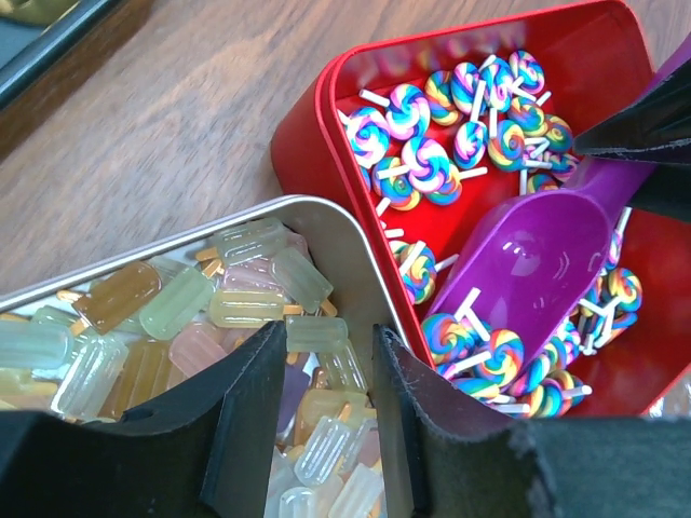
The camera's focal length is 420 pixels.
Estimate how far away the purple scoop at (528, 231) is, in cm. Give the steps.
True size ≈ 5.8 cm
Opposite edges: (490, 211), (599, 270)
Size in the image = √((599 - 490)² + (270 - 211)²) = 124 px
Depth = focal length · true size / size in the image = 420 · 5.8 / 124 = 19.6 cm
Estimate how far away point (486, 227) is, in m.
0.19
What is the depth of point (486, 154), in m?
0.23
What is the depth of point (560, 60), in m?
0.24
